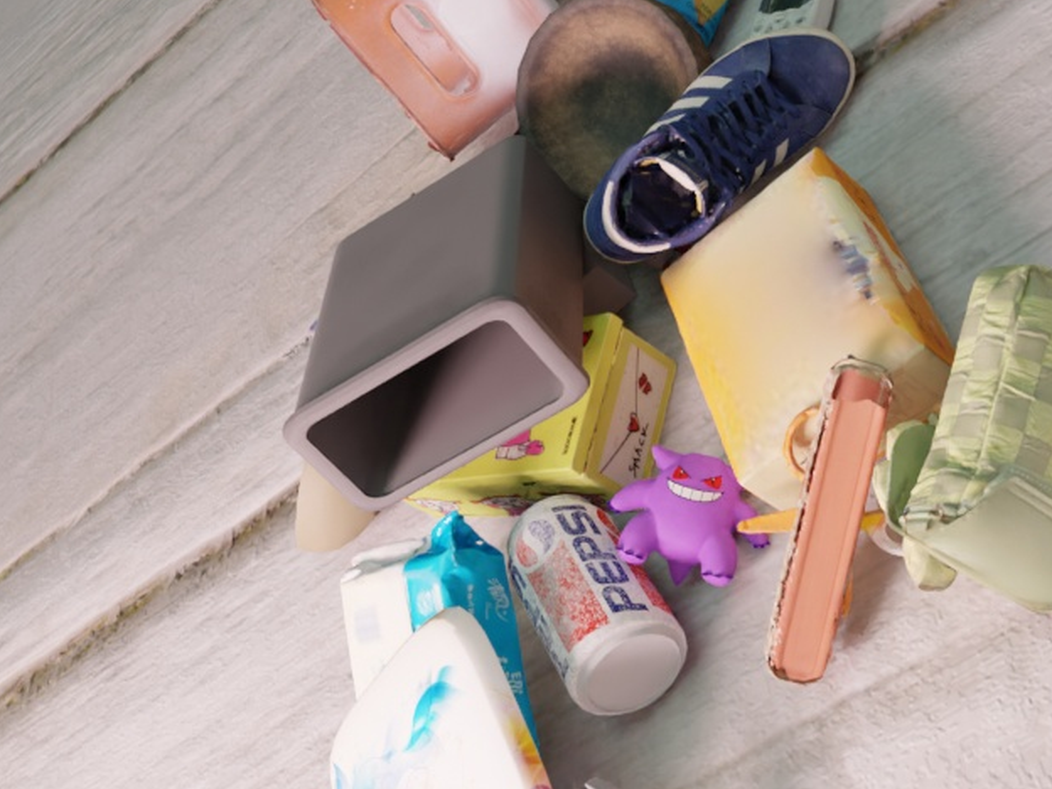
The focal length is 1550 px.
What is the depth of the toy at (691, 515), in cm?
98.0
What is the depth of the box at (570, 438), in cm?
111.7
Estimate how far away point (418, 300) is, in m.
1.030
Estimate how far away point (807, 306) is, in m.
0.943
